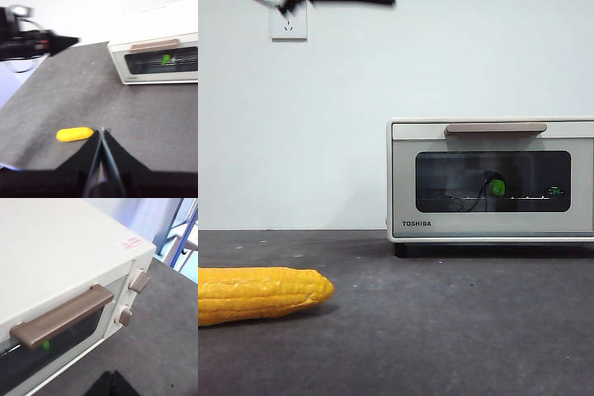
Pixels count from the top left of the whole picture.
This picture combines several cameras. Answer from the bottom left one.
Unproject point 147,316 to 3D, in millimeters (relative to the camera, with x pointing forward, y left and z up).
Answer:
(682, -105, -42)

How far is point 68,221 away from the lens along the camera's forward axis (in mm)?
465

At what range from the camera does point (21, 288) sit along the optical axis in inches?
12.78

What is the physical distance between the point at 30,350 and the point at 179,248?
102.6 cm

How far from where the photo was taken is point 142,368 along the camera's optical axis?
0.559m

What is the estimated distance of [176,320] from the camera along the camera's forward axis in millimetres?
700

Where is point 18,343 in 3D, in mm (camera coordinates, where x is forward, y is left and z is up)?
(328, 83, -48)

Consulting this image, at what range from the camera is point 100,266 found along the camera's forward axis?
397 millimetres

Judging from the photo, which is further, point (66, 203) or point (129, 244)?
point (66, 203)

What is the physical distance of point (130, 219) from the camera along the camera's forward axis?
4.319 feet

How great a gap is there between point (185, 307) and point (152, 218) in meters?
0.860

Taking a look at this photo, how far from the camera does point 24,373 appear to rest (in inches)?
15.05

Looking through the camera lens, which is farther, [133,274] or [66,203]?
[66,203]

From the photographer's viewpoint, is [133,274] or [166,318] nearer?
[133,274]

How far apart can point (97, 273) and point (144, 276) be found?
13.0 cm

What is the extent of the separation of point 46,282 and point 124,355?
28.0 cm

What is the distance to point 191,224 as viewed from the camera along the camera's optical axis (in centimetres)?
120.0
